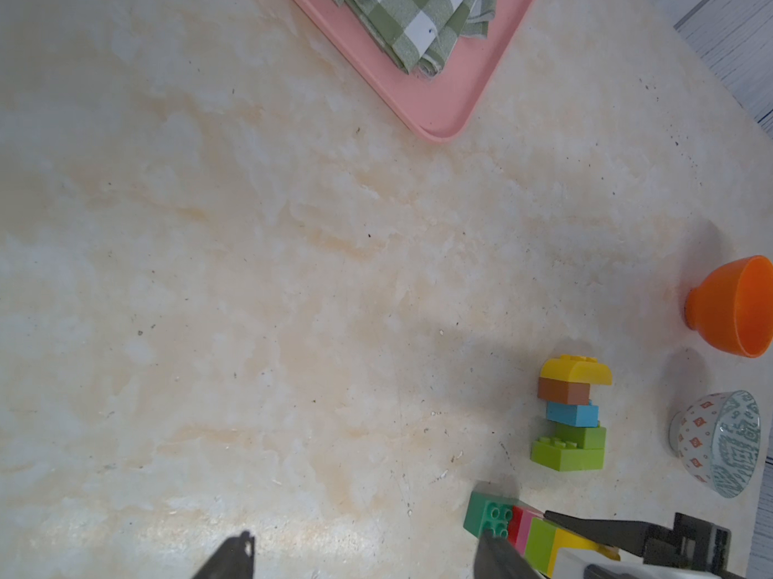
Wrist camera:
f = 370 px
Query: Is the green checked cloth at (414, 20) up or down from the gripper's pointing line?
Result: up
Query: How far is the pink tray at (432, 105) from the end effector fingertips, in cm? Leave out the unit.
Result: 29.9
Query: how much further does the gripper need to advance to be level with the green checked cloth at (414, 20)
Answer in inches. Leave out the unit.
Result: 10.6
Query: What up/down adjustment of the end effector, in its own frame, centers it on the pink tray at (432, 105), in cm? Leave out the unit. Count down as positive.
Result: -10.9
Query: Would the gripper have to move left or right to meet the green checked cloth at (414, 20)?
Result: right
